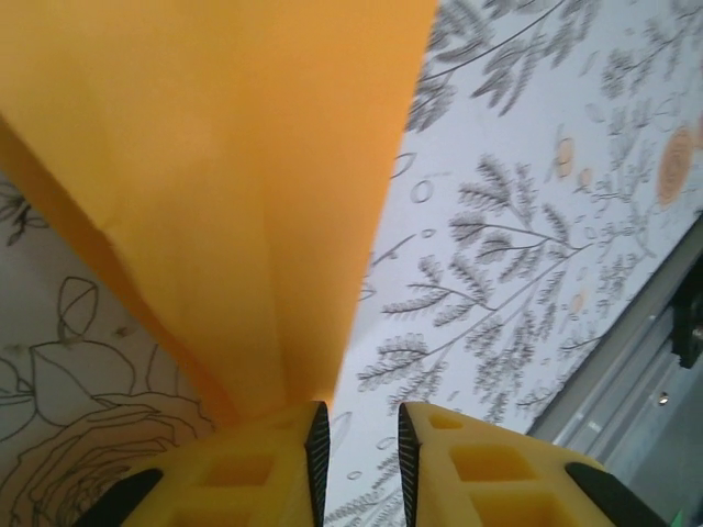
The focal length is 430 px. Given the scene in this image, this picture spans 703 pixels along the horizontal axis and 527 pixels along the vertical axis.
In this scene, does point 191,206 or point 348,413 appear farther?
point 348,413

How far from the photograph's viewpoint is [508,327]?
15.4 centimetres

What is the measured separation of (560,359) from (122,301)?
0.177 meters

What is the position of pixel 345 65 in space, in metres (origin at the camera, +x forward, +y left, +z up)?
(0.087, 0.002, 0.041)

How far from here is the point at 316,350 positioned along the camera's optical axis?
10.1 cm

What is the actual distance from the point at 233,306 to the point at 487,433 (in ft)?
0.173

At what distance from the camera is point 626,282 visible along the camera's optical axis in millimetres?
211

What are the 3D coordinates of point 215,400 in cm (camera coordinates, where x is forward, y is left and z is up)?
(9.1, 3.0, -2.9)

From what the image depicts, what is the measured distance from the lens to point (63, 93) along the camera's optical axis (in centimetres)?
6.2

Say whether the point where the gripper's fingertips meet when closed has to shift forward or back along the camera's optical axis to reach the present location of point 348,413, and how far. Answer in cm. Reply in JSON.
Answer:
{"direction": "forward", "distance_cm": 2.2}

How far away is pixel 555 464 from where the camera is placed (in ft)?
0.204

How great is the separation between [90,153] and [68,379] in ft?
0.127

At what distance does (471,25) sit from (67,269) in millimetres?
106

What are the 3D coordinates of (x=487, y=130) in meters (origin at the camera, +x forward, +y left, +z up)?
(0.122, -0.038, 0.038)

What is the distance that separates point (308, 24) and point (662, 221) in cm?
22.1

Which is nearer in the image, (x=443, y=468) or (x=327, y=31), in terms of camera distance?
(x=443, y=468)

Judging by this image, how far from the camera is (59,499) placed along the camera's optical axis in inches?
3.04

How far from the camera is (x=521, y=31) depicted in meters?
0.120

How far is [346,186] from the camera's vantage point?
0.095 meters

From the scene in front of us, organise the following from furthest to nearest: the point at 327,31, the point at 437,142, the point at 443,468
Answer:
the point at 437,142 > the point at 327,31 > the point at 443,468

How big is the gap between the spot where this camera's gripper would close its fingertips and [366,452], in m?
0.037

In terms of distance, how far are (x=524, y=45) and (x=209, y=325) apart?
0.115 metres

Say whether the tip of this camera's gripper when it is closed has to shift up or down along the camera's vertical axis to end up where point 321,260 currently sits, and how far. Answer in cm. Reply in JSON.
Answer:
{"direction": "up", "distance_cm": 3.5}

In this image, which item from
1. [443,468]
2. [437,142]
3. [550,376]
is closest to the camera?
[443,468]

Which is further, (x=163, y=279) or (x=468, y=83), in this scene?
(x=468, y=83)

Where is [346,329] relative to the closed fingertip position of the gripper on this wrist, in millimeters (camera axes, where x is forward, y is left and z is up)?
(13, 4, 18)

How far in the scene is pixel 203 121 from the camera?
7.4cm
